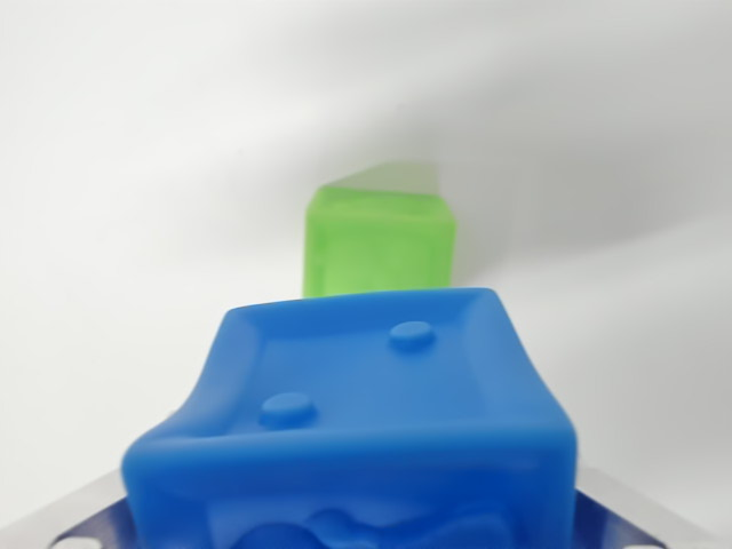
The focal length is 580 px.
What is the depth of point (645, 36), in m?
0.233
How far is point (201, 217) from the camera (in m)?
0.256
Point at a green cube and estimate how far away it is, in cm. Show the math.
Position in the image: (372, 240)
Opposite edges: (307, 241), (452, 246)
Size in pixels = sqrt((452 - 307)**2 + (246 - 241)**2) = 145 px
True size ~ 5.1 cm
Depth = focal length * true size / size in pixels = 580 * 5.1 / 145 = 20.4 cm
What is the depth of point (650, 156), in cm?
24.6
